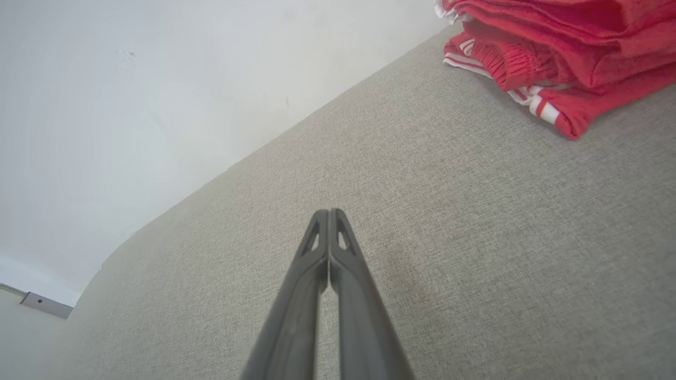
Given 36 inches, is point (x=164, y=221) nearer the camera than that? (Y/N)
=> Y
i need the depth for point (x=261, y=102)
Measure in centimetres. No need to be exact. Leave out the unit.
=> 57
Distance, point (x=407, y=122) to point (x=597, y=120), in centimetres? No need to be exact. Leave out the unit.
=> 14
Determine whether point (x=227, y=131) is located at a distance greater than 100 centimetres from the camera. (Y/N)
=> N
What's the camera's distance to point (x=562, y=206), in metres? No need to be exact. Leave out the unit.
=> 0.14
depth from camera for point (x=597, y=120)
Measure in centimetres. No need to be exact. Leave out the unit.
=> 15
